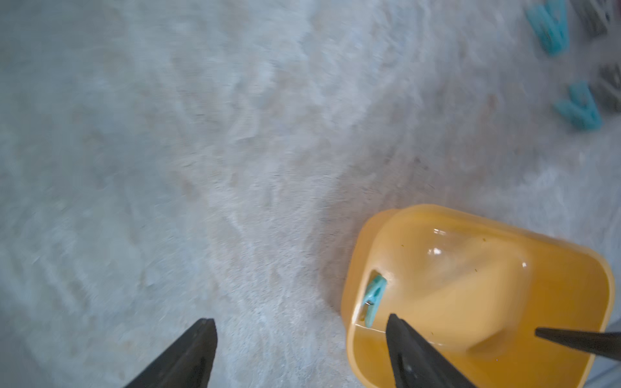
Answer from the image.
1. From the tips of the fingers, how far forward along the approach axis is the teal clothespin at column 546, row 16 (centimetres)?
That'd be 23.0 centimetres.
2. What's the horizontal offset of the teal clothespin at column 546, row 16 from the tool tip in this view (centimetres)?
Around 26.2 centimetres right.
3. Which way, up or down in its own camera frame, should the end effector shift to point directly at the teal clothespin at column 546, row 16?
The answer is up.
